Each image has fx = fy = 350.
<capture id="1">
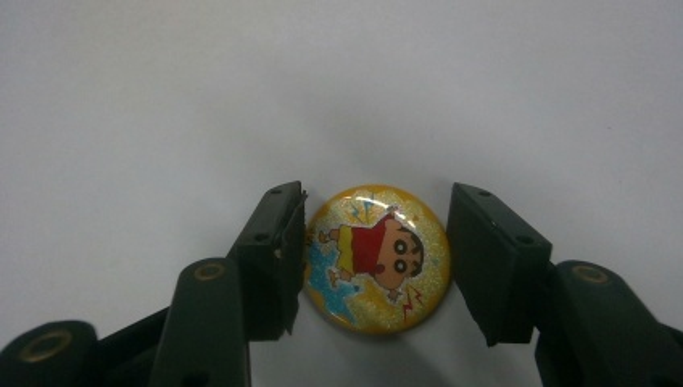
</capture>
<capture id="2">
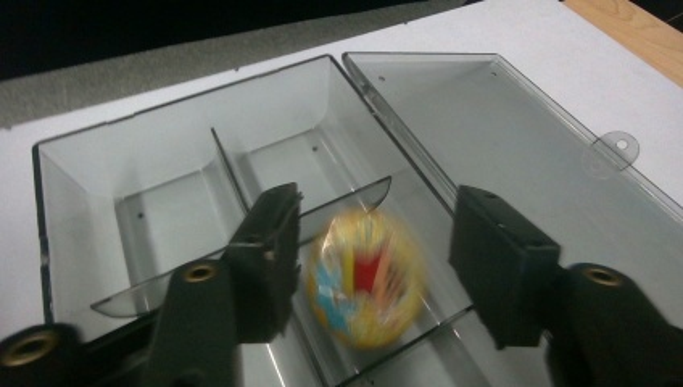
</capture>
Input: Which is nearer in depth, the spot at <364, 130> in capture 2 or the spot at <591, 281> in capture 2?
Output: The spot at <591, 281> in capture 2
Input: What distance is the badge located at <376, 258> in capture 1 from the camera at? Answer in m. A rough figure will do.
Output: 0.09 m
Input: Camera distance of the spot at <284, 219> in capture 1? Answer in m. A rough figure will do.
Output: 0.08 m
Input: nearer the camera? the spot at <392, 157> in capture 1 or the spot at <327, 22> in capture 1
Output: The spot at <392, 157> in capture 1
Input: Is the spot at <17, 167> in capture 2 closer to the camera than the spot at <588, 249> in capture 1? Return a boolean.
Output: False
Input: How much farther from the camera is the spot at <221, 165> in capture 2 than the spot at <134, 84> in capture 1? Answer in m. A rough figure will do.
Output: 0.04 m
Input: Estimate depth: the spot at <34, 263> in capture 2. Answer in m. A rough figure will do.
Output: 0.15 m
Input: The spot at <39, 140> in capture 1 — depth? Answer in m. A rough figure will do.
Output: 0.12 m
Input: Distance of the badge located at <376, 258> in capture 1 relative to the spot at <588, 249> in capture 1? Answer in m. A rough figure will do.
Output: 0.07 m
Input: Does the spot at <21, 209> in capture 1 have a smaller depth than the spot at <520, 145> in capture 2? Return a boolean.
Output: True
